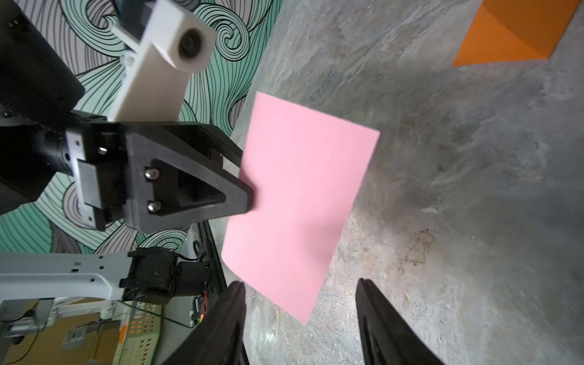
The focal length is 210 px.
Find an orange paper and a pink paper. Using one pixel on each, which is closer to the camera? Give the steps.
Orange paper: at (516, 31), depth ≈ 14.9 cm
Pink paper: at (307, 154), depth ≈ 12.0 cm
Comparison: 12.0 < 14.9
Closer: pink paper
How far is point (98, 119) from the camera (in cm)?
15.0
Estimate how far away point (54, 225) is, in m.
0.555
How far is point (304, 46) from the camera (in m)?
0.402
